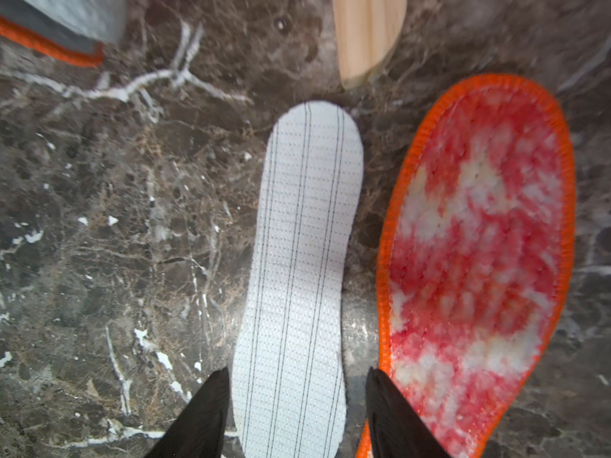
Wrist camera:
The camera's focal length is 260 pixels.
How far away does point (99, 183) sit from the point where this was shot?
0.172 m

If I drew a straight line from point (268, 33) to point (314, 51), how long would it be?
0.026 m

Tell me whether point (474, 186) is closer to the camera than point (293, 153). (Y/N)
Y

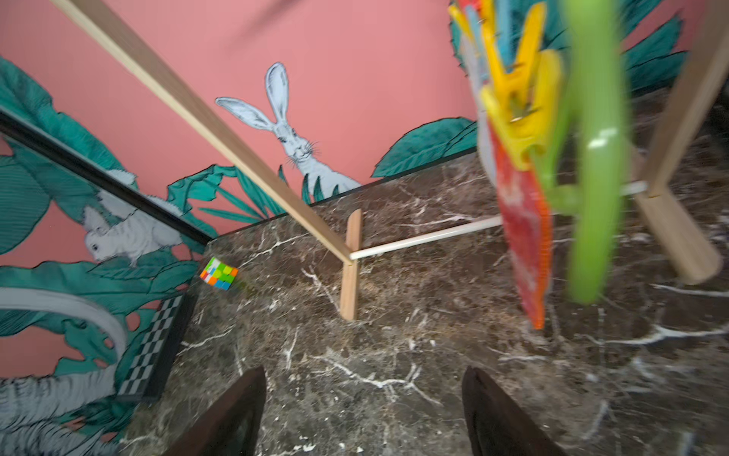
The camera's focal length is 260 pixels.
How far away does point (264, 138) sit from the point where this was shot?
0.563 m

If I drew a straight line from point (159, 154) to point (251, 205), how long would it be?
0.236 m

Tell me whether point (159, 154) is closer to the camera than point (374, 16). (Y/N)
N

